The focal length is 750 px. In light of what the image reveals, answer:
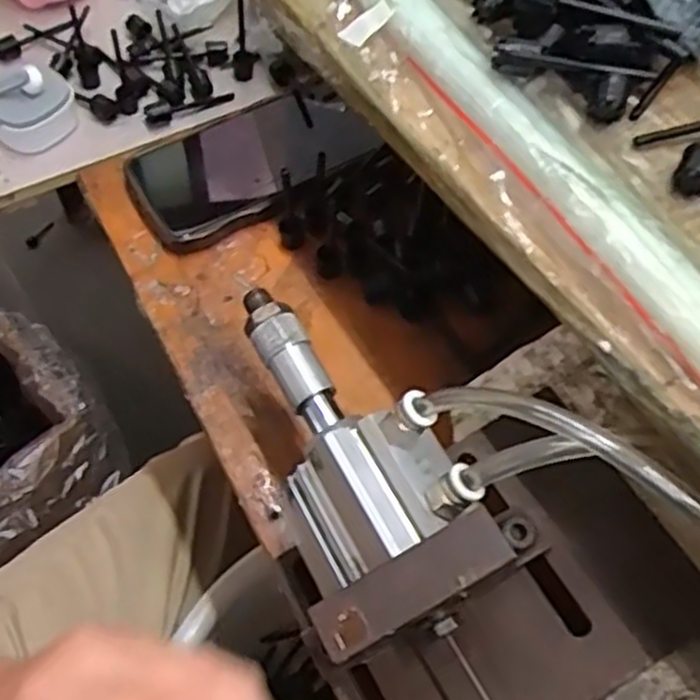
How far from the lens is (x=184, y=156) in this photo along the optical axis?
1.570 feet

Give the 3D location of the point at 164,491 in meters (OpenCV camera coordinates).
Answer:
(-0.138, 0.104, 0.552)

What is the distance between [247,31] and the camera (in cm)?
49.0

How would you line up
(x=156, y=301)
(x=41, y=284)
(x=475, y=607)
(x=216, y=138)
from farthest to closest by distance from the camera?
1. (x=41, y=284)
2. (x=216, y=138)
3. (x=156, y=301)
4. (x=475, y=607)

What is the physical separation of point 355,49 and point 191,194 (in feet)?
0.688

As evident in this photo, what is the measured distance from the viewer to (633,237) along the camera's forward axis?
26.3cm

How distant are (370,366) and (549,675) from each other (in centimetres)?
16.5

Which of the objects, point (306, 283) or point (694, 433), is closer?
point (694, 433)

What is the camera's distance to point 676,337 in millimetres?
253

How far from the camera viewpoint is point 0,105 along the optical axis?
44.4 centimetres

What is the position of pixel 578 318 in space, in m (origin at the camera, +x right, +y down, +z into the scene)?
(0.078, -0.011, 0.268)

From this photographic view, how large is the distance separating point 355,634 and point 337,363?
0.558 feet

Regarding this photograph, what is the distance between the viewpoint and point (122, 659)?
212 millimetres

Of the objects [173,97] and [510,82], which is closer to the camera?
[510,82]

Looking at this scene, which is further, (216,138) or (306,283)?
(216,138)

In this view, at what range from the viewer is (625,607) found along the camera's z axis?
312mm

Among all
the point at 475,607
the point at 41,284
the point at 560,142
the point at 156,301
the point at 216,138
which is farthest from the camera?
the point at 41,284

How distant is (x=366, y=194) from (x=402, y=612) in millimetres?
260

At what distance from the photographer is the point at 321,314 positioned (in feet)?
1.364

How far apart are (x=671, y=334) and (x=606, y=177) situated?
0.206ft

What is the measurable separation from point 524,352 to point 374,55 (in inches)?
6.07

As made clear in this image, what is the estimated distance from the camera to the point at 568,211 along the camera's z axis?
0.273 meters

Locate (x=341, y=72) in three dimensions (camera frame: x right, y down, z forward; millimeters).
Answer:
(-4, -124, 329)
